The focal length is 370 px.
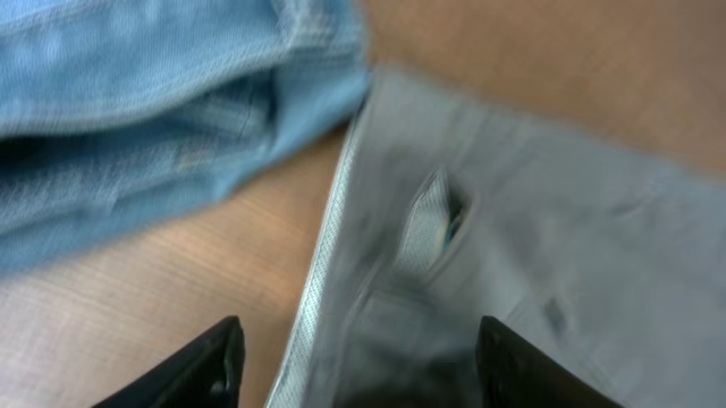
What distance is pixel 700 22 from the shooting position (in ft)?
0.794

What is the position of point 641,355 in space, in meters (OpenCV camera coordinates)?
(0.181, 0.098, 0.237)

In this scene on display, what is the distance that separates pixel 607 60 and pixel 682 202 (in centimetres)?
11.0

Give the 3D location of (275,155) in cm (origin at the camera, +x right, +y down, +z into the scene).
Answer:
(-3.5, -2.0, 14.6)

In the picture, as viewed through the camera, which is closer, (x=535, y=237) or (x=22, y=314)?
(x=22, y=314)

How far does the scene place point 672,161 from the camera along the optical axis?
0.240 meters

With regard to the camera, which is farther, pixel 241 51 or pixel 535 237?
pixel 535 237

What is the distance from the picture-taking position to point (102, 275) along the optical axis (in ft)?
0.496

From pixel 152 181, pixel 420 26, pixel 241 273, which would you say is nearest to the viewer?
pixel 152 181

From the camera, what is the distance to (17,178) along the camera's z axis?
0.110 meters

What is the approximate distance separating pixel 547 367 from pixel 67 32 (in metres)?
0.128

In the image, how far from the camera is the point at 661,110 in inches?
9.28

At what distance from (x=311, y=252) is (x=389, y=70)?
0.097m

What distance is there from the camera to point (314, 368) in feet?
0.582

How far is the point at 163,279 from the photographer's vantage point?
0.158m

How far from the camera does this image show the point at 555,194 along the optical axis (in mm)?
214

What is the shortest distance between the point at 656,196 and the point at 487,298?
0.454ft

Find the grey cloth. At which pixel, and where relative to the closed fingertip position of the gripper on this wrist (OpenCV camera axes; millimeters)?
[545, 262], offset (106, 0, 118)
